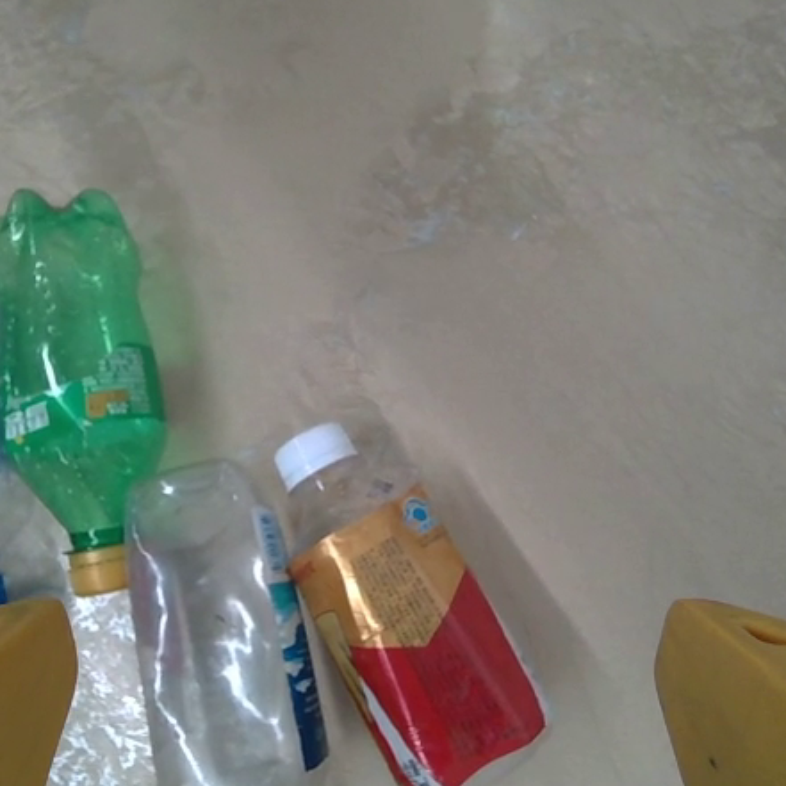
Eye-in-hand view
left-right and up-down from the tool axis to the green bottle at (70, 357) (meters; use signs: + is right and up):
(-0.11, -0.04)
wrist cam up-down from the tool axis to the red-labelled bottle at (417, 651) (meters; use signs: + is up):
-0.11
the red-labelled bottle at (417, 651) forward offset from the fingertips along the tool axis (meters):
0.09
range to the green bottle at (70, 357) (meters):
0.27
